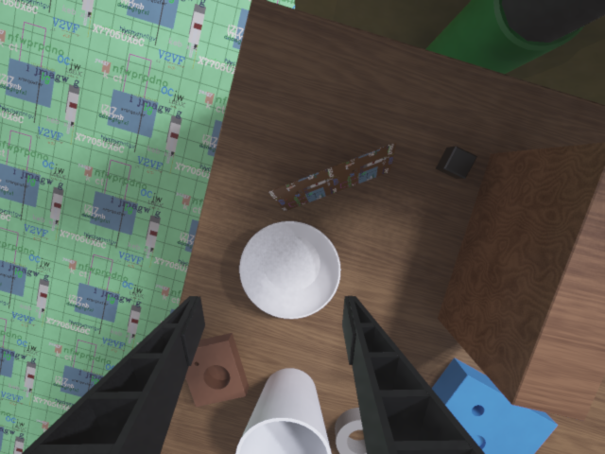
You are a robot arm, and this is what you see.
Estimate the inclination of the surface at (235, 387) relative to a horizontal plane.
0 degrees
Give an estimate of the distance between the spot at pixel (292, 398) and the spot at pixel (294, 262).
5.2 inches
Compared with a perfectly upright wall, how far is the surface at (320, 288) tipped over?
41 degrees
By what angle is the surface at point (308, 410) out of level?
82 degrees
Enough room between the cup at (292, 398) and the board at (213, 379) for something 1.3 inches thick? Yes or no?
no
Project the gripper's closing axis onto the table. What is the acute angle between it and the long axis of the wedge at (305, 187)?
21 degrees
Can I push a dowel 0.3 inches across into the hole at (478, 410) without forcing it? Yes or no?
yes
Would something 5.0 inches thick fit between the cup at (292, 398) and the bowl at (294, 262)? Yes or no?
no
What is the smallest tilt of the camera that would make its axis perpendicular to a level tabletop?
10 degrees
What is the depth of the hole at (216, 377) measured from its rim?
0.6 inches
